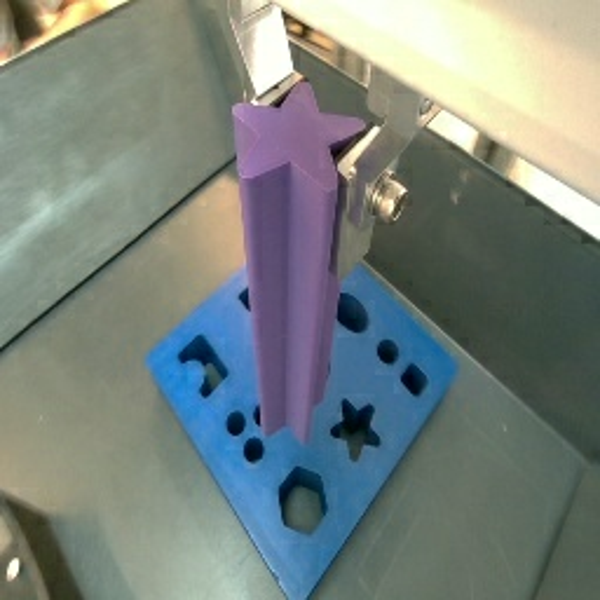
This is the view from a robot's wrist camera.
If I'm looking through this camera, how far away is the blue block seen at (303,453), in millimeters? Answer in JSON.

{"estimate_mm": 334}

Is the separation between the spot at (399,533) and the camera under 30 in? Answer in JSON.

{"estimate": true}

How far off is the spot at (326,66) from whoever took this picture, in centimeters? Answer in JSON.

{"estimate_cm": 43.2}

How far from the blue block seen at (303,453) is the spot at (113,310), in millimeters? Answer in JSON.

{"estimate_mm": 285}

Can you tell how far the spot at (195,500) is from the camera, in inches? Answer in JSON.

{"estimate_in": 14.2}

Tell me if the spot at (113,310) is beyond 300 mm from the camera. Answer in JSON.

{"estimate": true}

